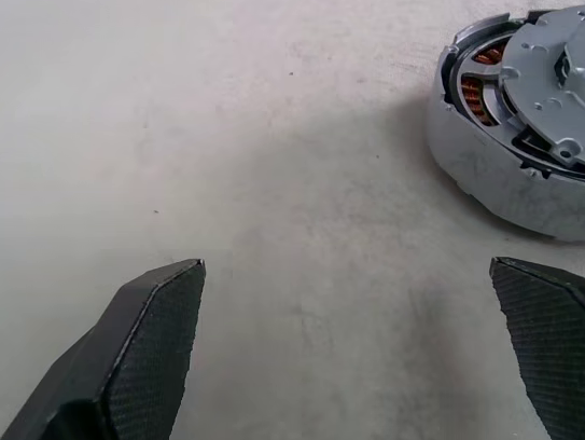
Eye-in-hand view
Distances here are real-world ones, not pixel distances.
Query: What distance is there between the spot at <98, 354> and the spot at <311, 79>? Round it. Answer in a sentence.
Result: The 3D distance between the spot at <98, 354> and the spot at <311, 79> comes to 14cm.
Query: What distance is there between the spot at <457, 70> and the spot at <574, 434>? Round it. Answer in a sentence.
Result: The 3D distance between the spot at <457, 70> and the spot at <574, 434> comes to 10cm.
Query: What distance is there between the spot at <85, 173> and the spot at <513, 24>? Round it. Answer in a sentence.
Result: The 3D distance between the spot at <85, 173> and the spot at <513, 24> comes to 15cm.
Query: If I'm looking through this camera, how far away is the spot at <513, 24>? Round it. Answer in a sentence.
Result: The depth of the spot at <513, 24> is 14cm.
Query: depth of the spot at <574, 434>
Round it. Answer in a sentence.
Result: Measured from the camera, the spot at <574, 434> is 7cm away.
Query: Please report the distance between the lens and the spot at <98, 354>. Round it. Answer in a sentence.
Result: In this image, the depth of the spot at <98, 354> is roughly 6cm.
